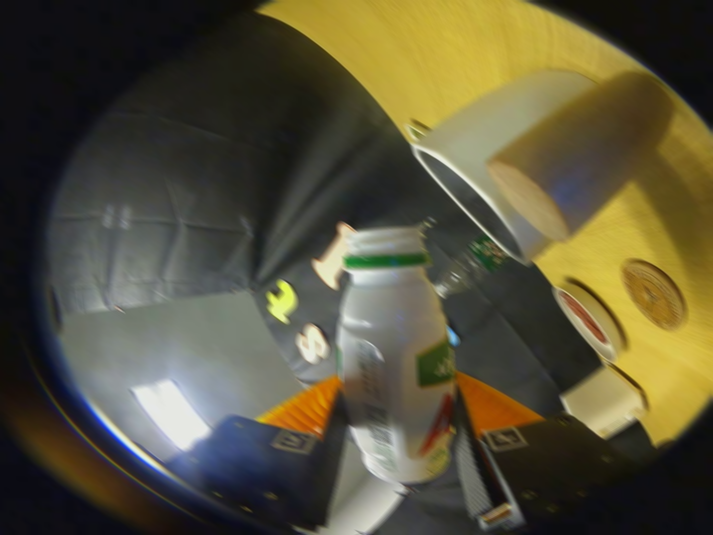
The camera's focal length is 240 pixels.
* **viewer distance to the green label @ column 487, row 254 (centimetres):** 32.8
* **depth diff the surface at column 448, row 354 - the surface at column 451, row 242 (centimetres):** -64.6
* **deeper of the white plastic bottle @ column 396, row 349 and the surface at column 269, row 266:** surface at column 269, row 266
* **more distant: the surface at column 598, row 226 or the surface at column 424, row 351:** surface at column 598, row 226
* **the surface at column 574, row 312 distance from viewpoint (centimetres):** 28.9
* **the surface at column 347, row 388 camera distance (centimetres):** 10.1
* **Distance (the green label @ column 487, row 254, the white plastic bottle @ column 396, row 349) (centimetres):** 30.7
